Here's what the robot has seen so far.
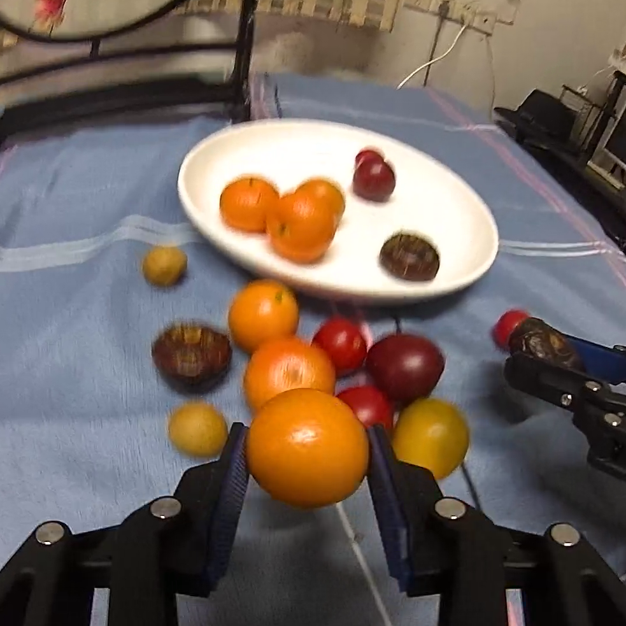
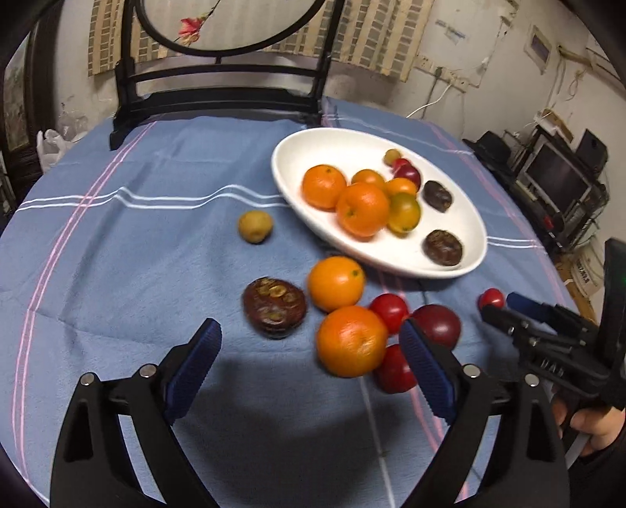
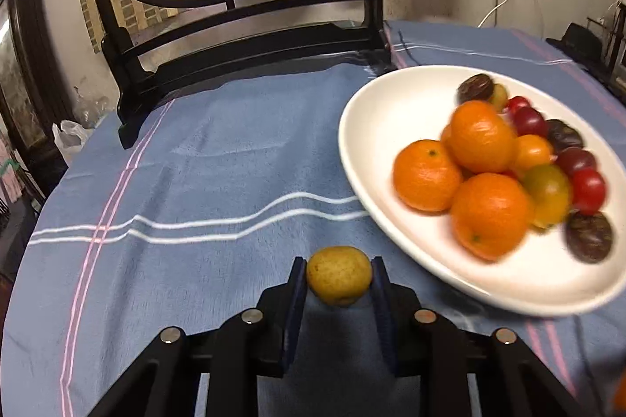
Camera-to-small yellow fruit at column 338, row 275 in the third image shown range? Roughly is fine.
11 centimeters
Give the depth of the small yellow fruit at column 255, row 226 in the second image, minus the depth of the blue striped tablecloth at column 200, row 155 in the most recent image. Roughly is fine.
-4 centimeters
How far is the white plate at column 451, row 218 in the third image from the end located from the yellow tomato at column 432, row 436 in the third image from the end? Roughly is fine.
23 centimeters
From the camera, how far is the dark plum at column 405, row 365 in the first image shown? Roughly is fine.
19 centimeters
